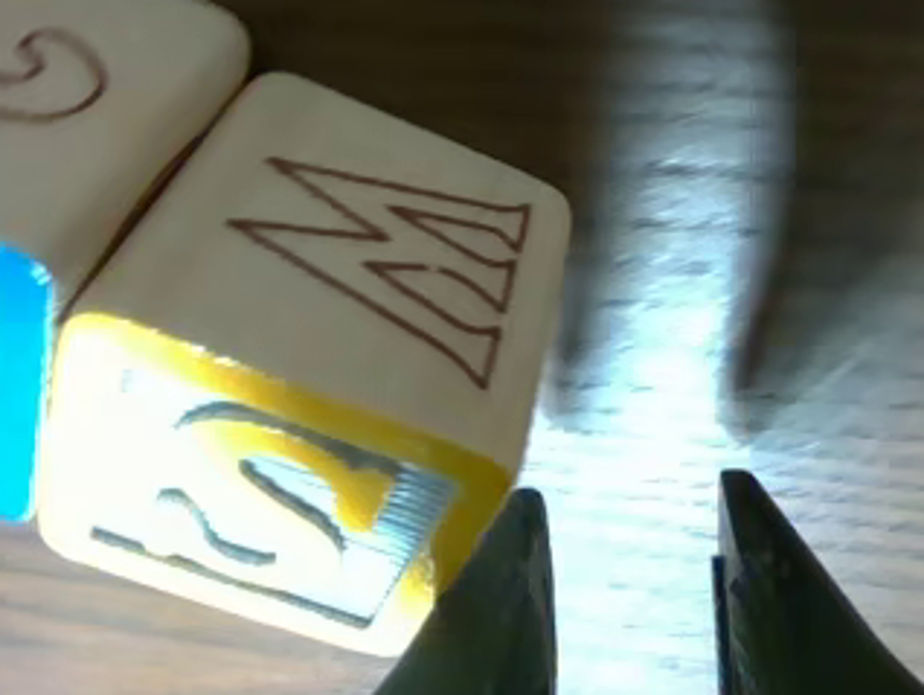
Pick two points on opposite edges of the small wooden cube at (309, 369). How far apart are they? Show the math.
Actual size ≈ 3.3 cm
Endpoints: (96, 281), (520, 457)
Size in pixels = √((520 − 96)² + (457 − 281)²) = 459 px
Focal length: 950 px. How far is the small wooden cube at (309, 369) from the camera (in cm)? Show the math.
Distance = focal length × actual size / size in pixels = 950 × 3.3 / 459 = 6.8 cm
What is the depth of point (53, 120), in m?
0.067
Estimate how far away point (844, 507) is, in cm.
10.7
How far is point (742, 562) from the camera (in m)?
0.075
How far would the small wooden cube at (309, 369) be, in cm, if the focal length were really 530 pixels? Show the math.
Distance = focal length × actual size / size in pixels = 530 × 3.3 / 459 = 3.8 cm
